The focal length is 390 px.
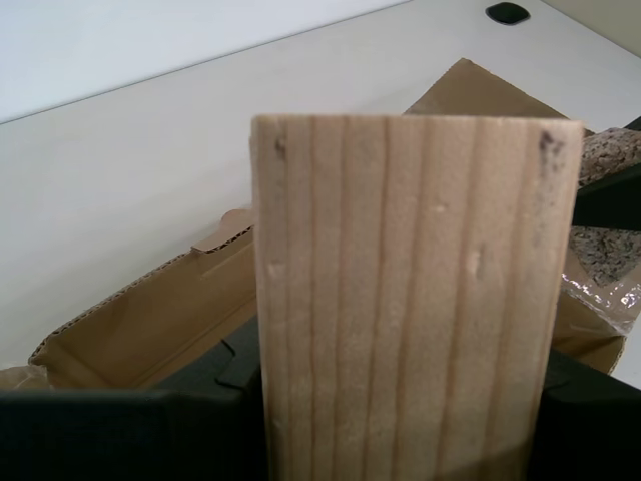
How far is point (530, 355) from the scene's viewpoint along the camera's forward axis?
6.2 cm

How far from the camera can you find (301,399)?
64mm

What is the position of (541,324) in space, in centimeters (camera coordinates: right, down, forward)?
(3.3, 1.3, 6.1)

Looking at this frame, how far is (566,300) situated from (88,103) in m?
0.462

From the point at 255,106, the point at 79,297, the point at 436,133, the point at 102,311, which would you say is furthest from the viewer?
the point at 255,106

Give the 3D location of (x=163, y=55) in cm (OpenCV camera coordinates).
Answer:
(-18.3, -20.9, 43.6)

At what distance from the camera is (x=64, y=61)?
1.232 feet

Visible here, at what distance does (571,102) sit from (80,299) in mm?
629

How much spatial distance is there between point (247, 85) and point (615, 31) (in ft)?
2.139

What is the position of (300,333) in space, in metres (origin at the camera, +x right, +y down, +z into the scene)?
(-0.004, 0.014, 0.061)

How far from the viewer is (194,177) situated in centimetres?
37.3

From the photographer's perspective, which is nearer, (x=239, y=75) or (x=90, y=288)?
(x=90, y=288)

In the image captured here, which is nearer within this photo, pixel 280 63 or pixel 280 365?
pixel 280 365

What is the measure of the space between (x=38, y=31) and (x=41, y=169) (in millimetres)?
122

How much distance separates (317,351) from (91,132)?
1.365 feet

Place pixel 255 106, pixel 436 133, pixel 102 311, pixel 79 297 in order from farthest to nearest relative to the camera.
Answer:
pixel 255 106, pixel 79 297, pixel 102 311, pixel 436 133

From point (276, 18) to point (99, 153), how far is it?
11.22 inches

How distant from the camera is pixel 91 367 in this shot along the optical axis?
8.19 inches

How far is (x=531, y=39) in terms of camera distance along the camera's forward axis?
63.5 cm

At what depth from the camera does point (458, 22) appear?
24.79 inches

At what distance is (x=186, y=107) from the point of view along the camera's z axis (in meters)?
0.425

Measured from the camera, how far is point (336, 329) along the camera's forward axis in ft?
0.201
